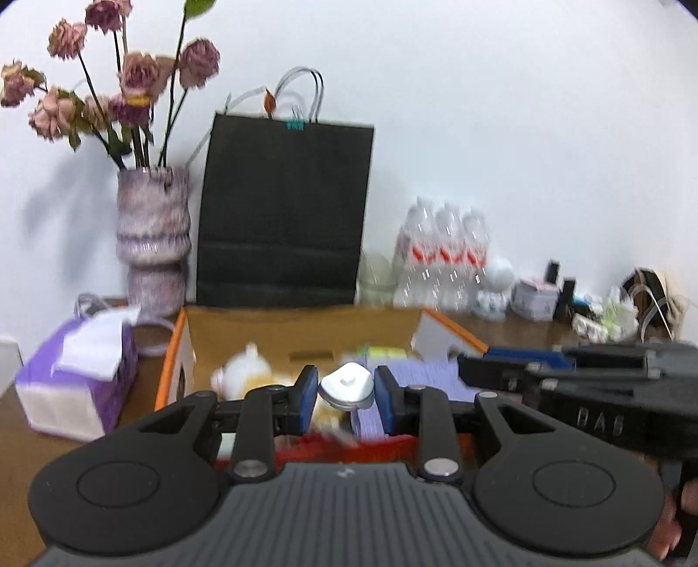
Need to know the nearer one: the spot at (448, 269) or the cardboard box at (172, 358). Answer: cardboard box at (172, 358)
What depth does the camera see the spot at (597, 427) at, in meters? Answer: 0.086
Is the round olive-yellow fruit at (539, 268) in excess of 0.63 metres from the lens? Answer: No round olive-yellow fruit visible.
